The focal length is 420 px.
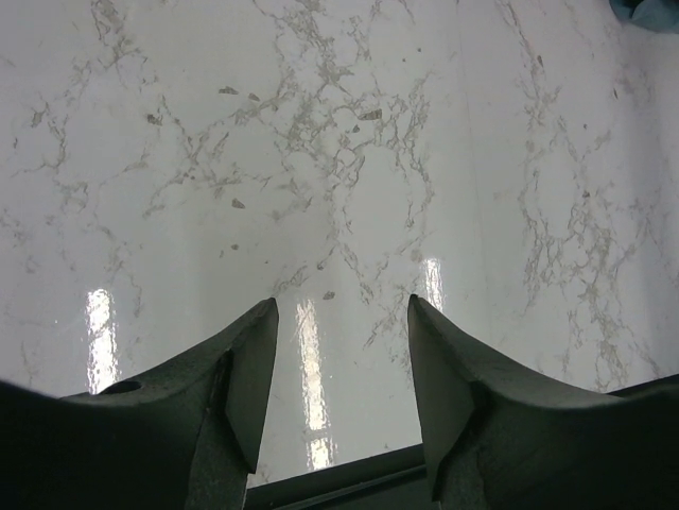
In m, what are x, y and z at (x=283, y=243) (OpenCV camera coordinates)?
(-0.050, -0.010, 0.338)

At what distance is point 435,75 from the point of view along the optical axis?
41.1cm

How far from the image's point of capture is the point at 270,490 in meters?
0.32

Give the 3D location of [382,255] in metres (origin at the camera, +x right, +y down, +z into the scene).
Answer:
(0.033, -0.001, 0.371)

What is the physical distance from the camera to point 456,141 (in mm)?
414

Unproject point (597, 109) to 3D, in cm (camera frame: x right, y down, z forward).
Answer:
(30.9, -17.9, 50.3)

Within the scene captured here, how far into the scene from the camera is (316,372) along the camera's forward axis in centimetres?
34.0

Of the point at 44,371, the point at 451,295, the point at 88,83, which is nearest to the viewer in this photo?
the point at 44,371

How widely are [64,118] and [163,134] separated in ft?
0.21

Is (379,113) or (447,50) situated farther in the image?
(447,50)

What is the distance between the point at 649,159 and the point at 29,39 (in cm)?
66.3

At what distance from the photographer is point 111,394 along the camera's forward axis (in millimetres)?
70

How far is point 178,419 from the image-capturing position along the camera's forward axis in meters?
0.06

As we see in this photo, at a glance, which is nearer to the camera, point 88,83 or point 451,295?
point 88,83

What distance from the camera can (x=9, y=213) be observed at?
0.880 feet

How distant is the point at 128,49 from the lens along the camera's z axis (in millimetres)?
304

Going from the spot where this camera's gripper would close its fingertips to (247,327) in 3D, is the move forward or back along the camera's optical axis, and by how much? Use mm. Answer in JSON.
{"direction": "back", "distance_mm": 39}

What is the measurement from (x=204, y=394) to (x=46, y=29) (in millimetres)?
334

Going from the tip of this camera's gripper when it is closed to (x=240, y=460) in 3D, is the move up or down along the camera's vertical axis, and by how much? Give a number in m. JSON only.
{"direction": "down", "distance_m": 0.029}

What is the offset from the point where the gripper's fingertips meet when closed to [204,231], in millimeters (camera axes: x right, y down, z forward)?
(-105, -38, 165)

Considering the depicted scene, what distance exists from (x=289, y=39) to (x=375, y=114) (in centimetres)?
9.7

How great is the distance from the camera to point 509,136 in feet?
1.45

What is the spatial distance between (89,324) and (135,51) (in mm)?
201

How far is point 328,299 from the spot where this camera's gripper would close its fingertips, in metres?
0.20

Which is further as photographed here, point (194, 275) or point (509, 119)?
point (509, 119)

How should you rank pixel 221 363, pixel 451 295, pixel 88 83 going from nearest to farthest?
pixel 221 363
pixel 88 83
pixel 451 295

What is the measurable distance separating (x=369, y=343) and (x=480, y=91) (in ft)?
0.93
